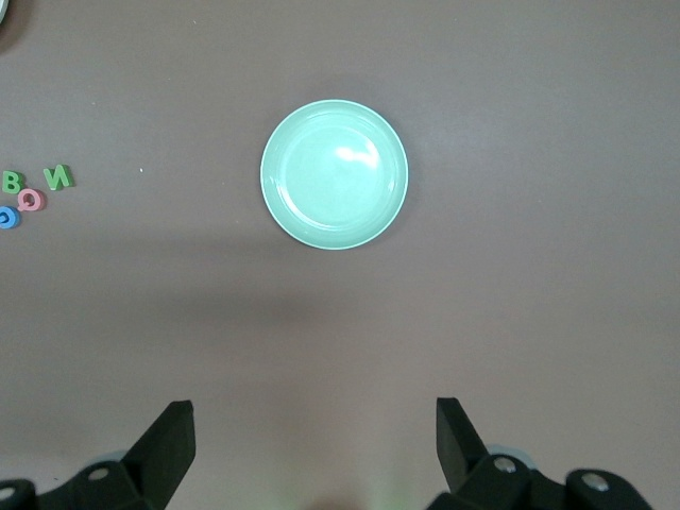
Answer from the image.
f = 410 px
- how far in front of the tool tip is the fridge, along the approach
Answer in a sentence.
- I'd need a view that shows the fridge, and this one doesn't.
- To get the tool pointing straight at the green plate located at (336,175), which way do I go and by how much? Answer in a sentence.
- Depth aside, aligning with the green plate located at (336,175) needs a move of 6 mm to the right and 124 mm up.
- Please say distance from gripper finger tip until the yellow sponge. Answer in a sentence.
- I can't find the yellow sponge in this picture.
